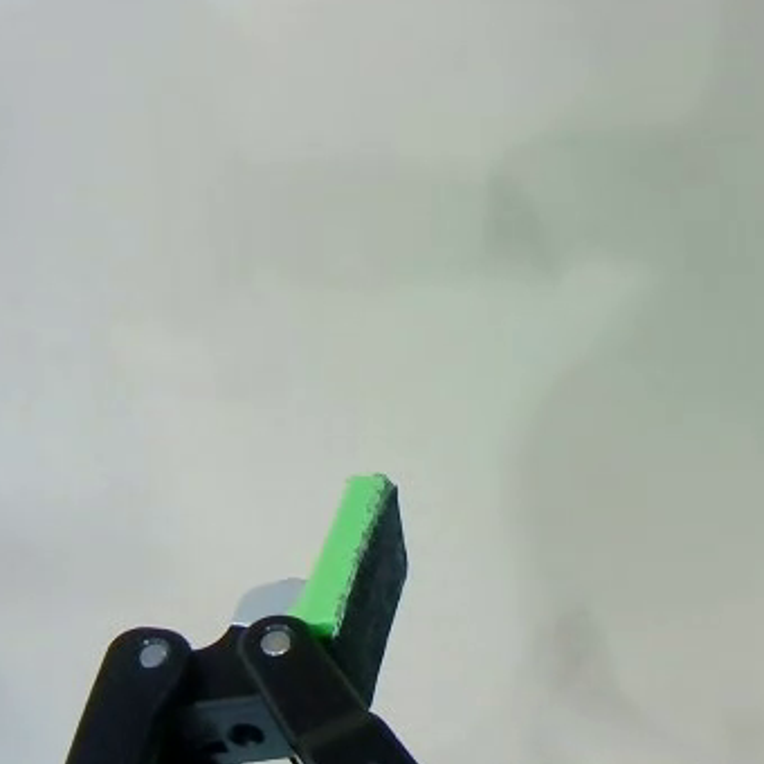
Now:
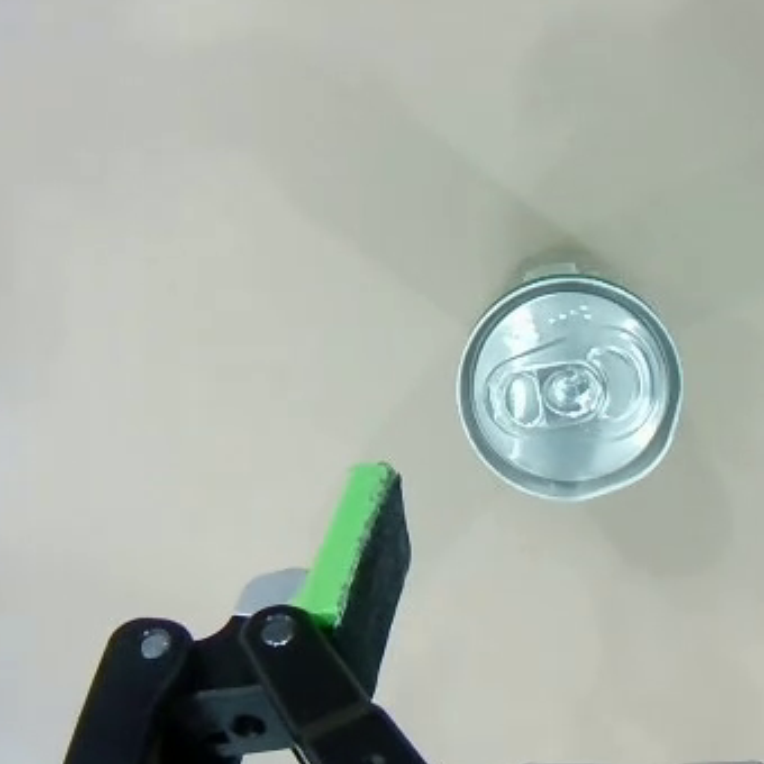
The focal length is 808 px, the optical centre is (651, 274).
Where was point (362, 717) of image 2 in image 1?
on the gripper
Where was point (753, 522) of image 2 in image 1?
out of view
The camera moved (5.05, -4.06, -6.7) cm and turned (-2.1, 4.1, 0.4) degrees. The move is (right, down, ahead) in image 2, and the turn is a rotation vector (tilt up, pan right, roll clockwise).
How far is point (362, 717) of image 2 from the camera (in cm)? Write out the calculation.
Same point in image 1: it moves with the camera, so can't triangulate
Depth ≈ 7.3 cm
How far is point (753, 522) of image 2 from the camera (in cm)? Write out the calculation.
Same point in image 1: out of view, so can't triangulate
Depth ≈ 34.8 cm
